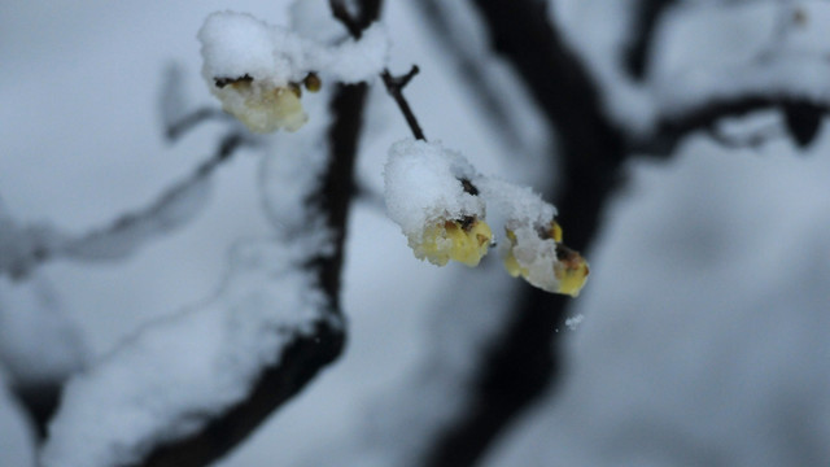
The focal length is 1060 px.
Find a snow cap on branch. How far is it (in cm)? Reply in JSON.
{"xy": [278, 66], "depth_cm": 23.0}
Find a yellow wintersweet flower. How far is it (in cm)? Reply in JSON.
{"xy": [262, 104], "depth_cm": 23.1}
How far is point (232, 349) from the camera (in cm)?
30.0
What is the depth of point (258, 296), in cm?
30.7
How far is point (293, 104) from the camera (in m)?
0.230
